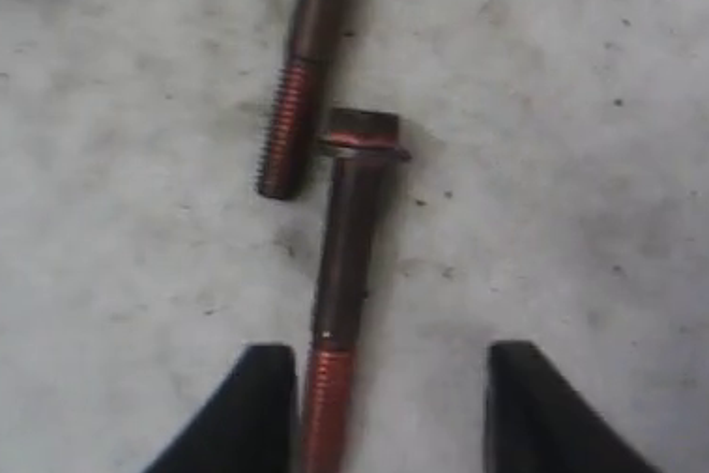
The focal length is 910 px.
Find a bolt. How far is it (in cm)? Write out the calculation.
Pixel: (363, 148)
Opposite edges: (345, 442), (368, 112)
Size in pixels = √((368 − 345)² + (442 − 112)²) = 331 px
Physical size ≈ 6.5 cm
Depth = focal length × physical size ÷ size in pixels = 910 × 6.5 ÷ 331 = 17.9 cm
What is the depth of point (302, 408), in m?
0.182
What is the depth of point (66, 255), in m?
0.193
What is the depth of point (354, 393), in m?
0.184
